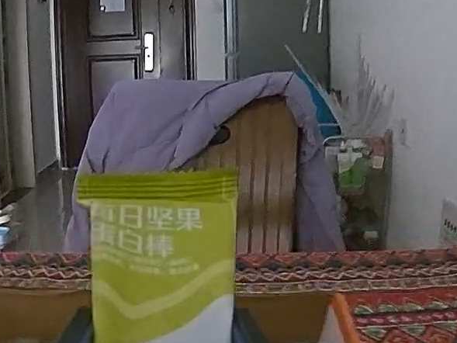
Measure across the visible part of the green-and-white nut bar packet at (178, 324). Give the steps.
Physical span ≈ 2.9 cm
Opposite edges: (94, 327), (232, 323)
Apparent span = sqrt((232 - 94)^2 + (327 - 323)^2) = 138 px
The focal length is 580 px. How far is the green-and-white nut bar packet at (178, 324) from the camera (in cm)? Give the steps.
Depth = focal length * physical span / apparent span = 580 * 2.9 / 138 = 12.2 cm
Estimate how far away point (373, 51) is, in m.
2.139
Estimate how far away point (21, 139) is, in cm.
408.1
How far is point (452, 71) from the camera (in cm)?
138.8
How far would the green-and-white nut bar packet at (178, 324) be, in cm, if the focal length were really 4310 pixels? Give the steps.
Depth = focal length * physical span / apparent span = 4310 * 2.9 / 138 = 90.6 cm
